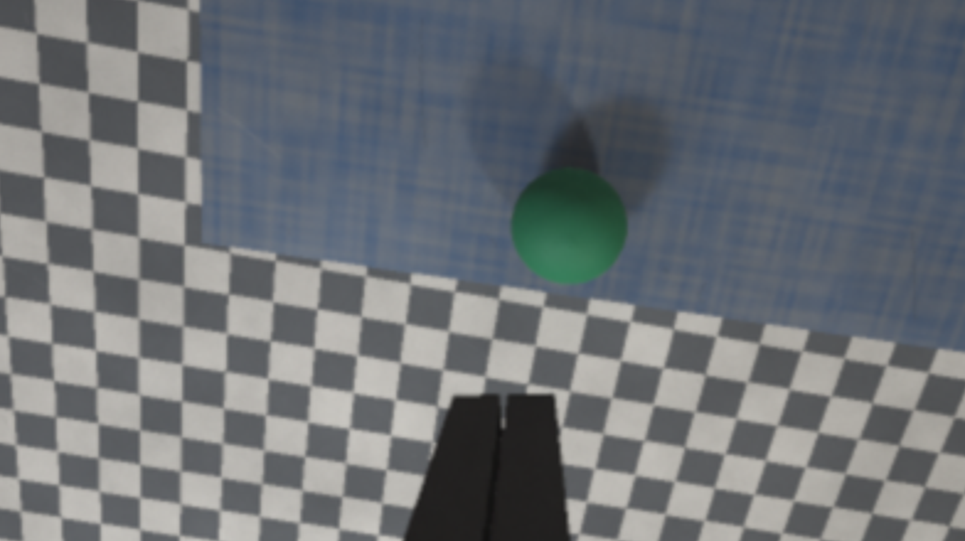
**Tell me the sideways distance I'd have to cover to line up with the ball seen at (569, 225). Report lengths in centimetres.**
1.4 centimetres to the right, roughly.

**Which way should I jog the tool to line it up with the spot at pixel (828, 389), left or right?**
It's right for the spot at pixel (828, 389).

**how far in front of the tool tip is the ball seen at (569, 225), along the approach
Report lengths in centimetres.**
About 10.6 centimetres along the axis.

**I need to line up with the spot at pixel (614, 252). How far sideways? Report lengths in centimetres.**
Looks like 2.9 centimetres to the right.

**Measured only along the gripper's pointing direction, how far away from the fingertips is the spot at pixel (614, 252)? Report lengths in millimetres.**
113 millimetres in the pointing direction.

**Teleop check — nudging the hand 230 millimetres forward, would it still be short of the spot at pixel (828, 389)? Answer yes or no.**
no

